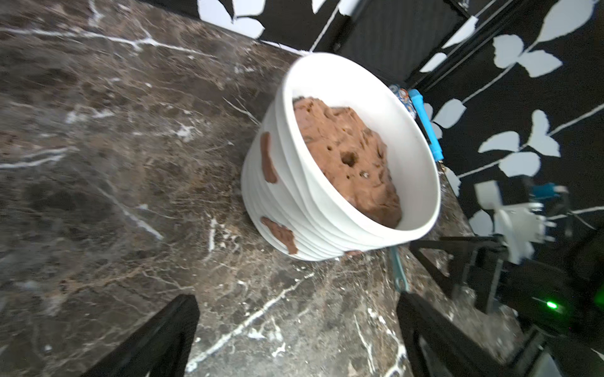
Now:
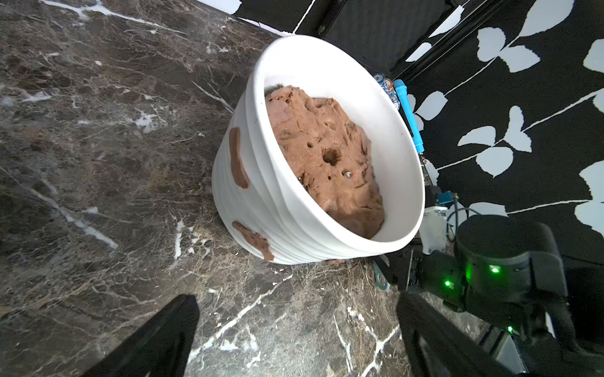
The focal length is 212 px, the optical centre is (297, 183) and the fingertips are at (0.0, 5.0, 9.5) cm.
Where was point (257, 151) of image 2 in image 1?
[286, 150]
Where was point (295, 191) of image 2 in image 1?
[320, 184]
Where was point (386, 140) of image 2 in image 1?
[401, 145]
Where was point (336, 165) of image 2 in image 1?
[354, 167]
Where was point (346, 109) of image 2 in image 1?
[362, 116]
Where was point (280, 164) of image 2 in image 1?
[307, 160]
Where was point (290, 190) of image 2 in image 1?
[316, 182]
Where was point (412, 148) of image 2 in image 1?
[428, 152]
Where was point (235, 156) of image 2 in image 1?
[266, 156]
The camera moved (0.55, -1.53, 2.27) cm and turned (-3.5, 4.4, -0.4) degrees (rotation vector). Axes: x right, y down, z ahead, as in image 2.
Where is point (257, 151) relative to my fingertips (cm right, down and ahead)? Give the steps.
In image 1: (286, 150)
Lens distortion: small
With the camera's turn undone = (286, 150) rotated by (3.5, -4.4, 0.4) degrees = (270, 136)
Shift in y = 136 − 151 = -15 px
Pixels from centre = 136 − 183 = -47 px
Depth = (focal length × move down − pixels from centre × move ahead) ÷ shift = (212 × (-1.53) − (-47) × 2.27) ÷ (-15) = (-324.36 − (-106.69)) ÷ (-15) = -217.67 ÷ (-15) = 14.5 cm
Right of the camera ≈ -2.7 cm
Down from the camera ≈ -2.0 cm
From the fingertips = (right, down, depth) − fingertips = (-2.7, -2.0, 14.5) − (0.0, 5.0, 9.5) = (-2.7, -7.0, 5.0) cm
Is that point where the fingertips would close? no
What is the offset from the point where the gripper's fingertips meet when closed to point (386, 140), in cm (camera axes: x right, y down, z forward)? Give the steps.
In image 1: (401, 145)
Lens distortion: small
With the camera's turn undone = (401, 145) rotated by (3.5, -4.4, 0.4) degrees = (383, 134)
Shift in y = 134 − 140 = -6 px, too small to triangulate
Estimated depth ≈ 26.4 cm
Right of the camera ≈ 11.1 cm
Down from the camera ≈ -4.9 cm
From the fingertips = (right, down, depth) − fingertips = (11.1, -4.9, 26.4) − (0.0, 5.0, 9.5) = (11.1, -9.9, 16.9) cm
Is that point where the fingertips would close? no
